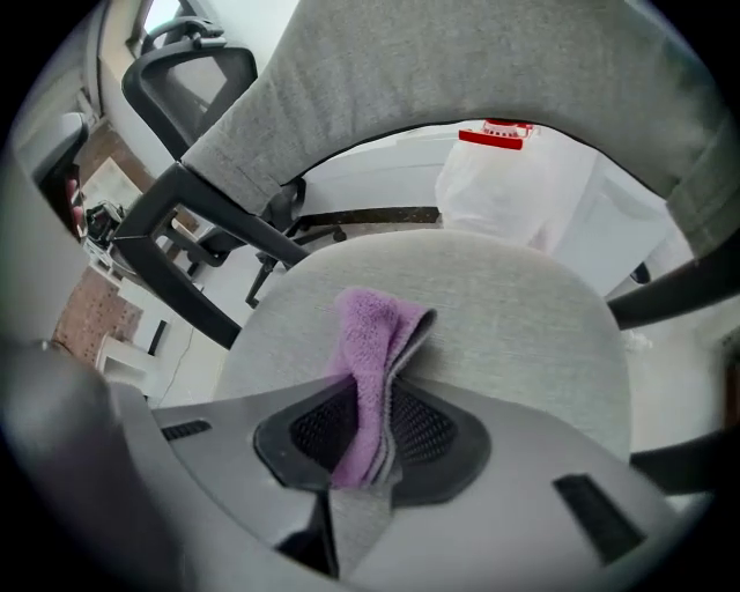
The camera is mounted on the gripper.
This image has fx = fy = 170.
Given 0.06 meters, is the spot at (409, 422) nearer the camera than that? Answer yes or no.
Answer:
no
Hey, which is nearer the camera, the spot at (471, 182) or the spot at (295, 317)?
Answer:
the spot at (295, 317)
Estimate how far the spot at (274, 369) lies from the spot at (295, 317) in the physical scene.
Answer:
0.058 meters
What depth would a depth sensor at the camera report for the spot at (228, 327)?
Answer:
0.197 meters
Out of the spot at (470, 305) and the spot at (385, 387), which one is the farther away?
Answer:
the spot at (470, 305)
